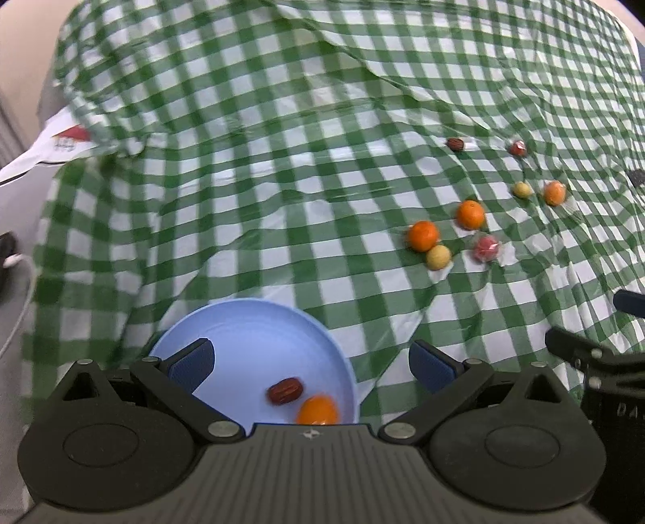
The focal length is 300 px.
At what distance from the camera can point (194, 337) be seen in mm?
272

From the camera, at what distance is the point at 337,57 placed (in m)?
0.403

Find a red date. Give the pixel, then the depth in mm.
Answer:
(285, 390), 235 mm

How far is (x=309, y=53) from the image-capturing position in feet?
1.315

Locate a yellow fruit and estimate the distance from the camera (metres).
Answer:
(438,257), 0.306 metres

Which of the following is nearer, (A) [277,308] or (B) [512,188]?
(A) [277,308]

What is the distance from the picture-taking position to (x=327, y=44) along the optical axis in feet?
1.273

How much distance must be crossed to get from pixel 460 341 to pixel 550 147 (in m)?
0.450

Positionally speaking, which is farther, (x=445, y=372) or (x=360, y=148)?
(x=360, y=148)

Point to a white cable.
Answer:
(16, 323)

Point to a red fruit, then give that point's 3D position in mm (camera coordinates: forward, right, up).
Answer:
(486,248), at (301, 197, 23)

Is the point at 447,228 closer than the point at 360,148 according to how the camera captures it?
Yes

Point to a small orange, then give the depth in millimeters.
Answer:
[317,410], 214 millimeters

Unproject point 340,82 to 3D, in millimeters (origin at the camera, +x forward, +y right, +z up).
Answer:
(424, 44, 306)

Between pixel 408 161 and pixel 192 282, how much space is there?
1.132 feet

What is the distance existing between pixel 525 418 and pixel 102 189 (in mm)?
448

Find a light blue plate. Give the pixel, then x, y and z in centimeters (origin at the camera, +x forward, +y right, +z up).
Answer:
(258, 323), at (28.1, -5.3, -5.2)

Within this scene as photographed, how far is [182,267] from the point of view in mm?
340

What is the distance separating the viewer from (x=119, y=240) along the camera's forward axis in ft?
1.062

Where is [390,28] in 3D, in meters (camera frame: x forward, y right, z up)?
(0.395, 0.138, 0.431)

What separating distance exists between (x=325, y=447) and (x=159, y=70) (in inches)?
21.67

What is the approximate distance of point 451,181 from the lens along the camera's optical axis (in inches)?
15.20

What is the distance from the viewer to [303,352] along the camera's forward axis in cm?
26.6
